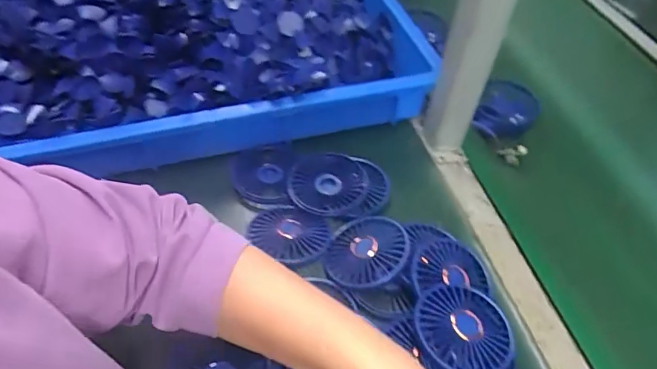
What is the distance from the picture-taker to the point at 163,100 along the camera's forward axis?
1.724ft

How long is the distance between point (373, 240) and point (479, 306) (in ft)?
0.381

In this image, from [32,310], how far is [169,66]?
0.353 m

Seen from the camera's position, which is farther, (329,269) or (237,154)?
(237,154)

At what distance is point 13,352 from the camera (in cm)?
22.2

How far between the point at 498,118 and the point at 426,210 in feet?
0.567

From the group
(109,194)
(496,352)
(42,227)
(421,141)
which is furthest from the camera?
(421,141)

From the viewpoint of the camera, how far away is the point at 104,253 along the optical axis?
280mm

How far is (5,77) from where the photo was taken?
52.7cm

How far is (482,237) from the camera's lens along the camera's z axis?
522 millimetres

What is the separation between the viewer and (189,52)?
52.4 centimetres

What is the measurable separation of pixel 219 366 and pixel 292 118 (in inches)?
10.89

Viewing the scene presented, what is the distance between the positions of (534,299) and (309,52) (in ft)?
1.214

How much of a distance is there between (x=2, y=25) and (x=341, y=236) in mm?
467

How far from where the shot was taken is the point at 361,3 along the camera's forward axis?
0.649 m

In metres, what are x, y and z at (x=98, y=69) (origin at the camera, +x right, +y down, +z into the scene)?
(-0.240, -0.121, 0.491)

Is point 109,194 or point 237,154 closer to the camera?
point 109,194

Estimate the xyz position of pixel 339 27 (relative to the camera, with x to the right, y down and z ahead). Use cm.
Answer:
(1.4, -20.1, 60.2)

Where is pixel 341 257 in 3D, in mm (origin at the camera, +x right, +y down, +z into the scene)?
(13, 72, 462)

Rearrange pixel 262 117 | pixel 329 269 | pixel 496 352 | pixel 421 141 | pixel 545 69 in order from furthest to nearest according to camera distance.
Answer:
pixel 545 69 > pixel 421 141 > pixel 262 117 > pixel 329 269 > pixel 496 352

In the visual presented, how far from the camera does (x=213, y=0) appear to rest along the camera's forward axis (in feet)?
1.795

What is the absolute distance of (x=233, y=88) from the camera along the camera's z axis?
0.526 metres

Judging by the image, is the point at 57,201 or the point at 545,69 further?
the point at 545,69
